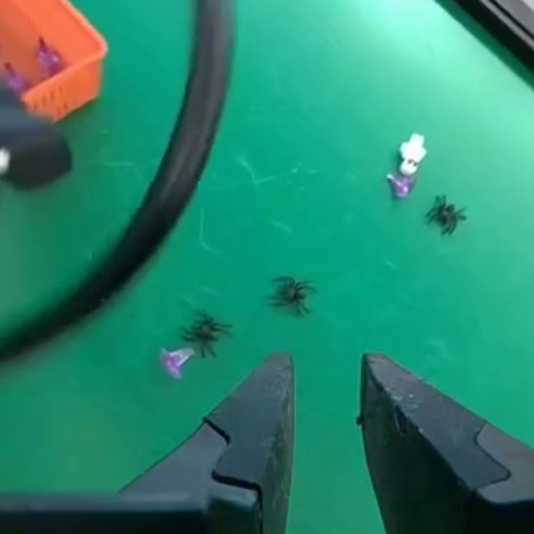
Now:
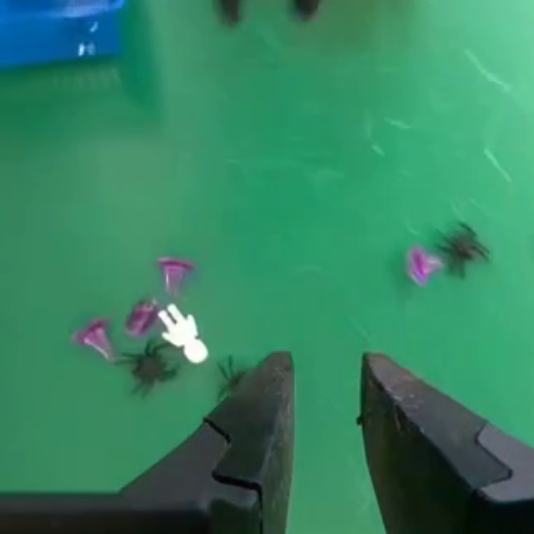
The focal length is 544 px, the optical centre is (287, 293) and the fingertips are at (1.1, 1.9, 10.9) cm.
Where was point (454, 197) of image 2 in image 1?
[186, 290]
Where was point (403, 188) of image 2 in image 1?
[141, 302]
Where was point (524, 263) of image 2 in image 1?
[262, 324]
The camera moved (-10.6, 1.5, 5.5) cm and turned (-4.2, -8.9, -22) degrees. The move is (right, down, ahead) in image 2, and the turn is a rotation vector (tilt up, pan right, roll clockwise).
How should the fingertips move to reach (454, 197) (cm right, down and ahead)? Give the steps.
In image 1: (186, 290)
Lens distortion: small
With the camera's turn undone = (186, 290) rotated by (4.2, 8.9, 22) degrees = (285, 230)
Disparity in x = 285 - 454 = -169 px
Pixels from centre = 285 - 287 = -2 px
Depth = (focal length * move right - pixels from centre * move ahead) / disparity = (544 * (-10.6) - (-2) * 5.5) / (-169) = (-5766.4 - (-11)) / (-169) = -5755.4 / (-169) = 34.1 cm
Right of the camera = (x - centre x) * depth / focal length = (454 - 287) * 34.1 / 544 = 10.5 cm
Down from the camera = (y - centre y) * depth / focal length = (197 - 293) * 34.1 / 544 = -6.0 cm
From the fingertips = (right, down, depth) - fingertips = (10.5, -6.0, 34.1) - (1.1, 1.9, 10.9) = (9.4, -7.9, 23.2) cm
Would closing now pinch that exact spot? no
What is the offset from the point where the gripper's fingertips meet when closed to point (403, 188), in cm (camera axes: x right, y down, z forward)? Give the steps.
In image 1: (141, 302)
Lens distortion: small
With the camera's turn undone = (141, 302) rotated by (4.2, 8.9, 22) degrees = (241, 225)
Disparity in x = 241 - 403 = -162 px
Pixels from centre = 241 - 287 = -46 px
Depth = (focal length * move right - pixels from centre * move ahead) / disparity = (544 * (-10.6) - (-46) * 5.5) / (-162) = (-5766.4 - (-253)) / (-162) = -5513.4 / (-162) = 34.0 cm
Right of the camera = (x - centre x) * depth / focal length = (403 - 287) * 34.0 / 544 = 7.2 cm
Down from the camera = (y - centre y) * depth / focal length = (188 - 293) * 34.0 / 544 = -6.6 cm
From the fingertips = (right, down, depth) - fingertips = (7.2, -6.6, 34.0) - (1.1, 1.9, 10.9) = (6.1, -8.5, 23.1) cm
Would closing now pinch that exact spot? no
